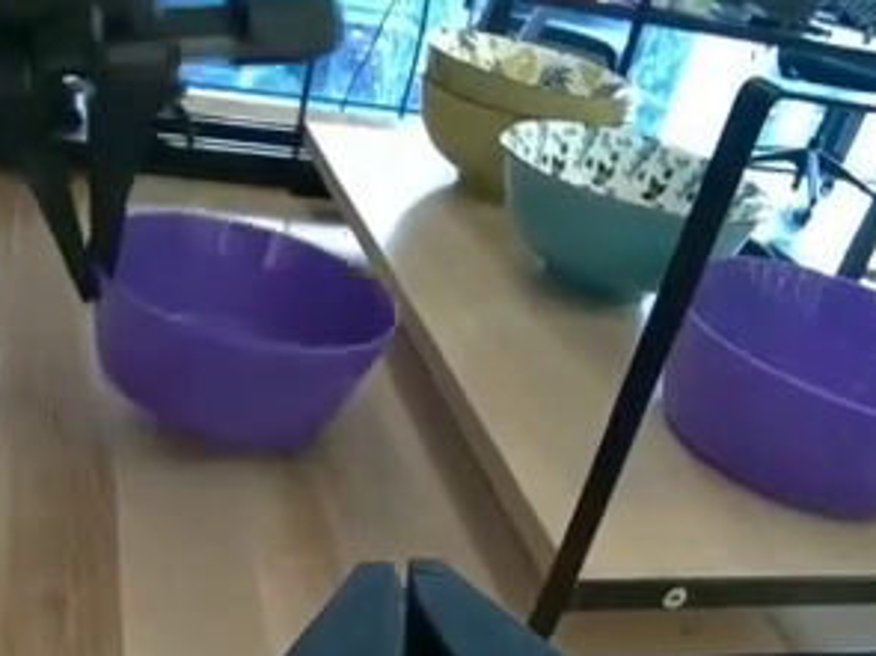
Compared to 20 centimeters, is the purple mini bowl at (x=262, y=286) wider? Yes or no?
No
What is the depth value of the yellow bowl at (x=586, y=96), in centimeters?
47.5
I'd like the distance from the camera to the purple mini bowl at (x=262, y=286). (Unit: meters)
0.416
